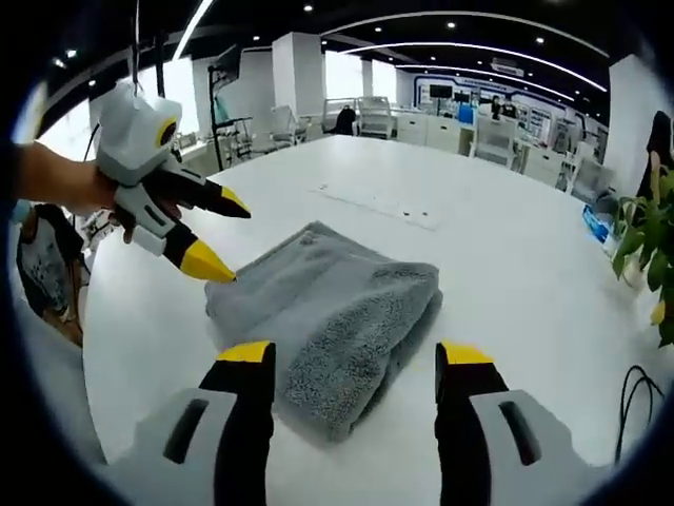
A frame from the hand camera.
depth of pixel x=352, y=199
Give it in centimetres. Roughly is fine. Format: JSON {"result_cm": 42}
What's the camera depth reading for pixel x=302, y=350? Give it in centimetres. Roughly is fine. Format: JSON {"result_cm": 14}
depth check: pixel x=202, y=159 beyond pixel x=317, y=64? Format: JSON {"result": false}
